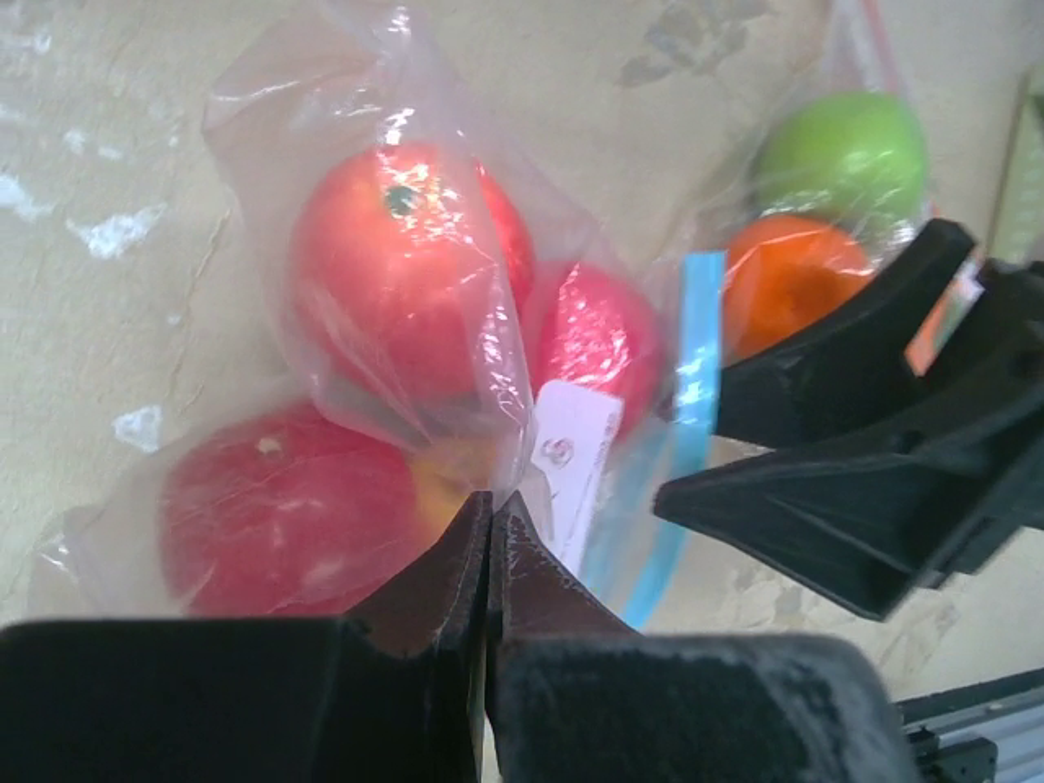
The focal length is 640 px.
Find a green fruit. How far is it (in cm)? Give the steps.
Pixel: (845, 162)
Edges: (760, 151), (927, 163)
Size in pixels = sqrt((927 - 760)**2 + (163 - 151)**2) = 167 px
Actual size ~ 7.8 cm
Depth = focal length * actual size / size in pixels = 640 * 7.8 / 167 = 29.9 cm
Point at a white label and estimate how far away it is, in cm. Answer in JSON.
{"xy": [578, 420], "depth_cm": 21.2}
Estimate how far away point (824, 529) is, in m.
0.20
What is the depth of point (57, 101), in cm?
21.3
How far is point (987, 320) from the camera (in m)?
0.20
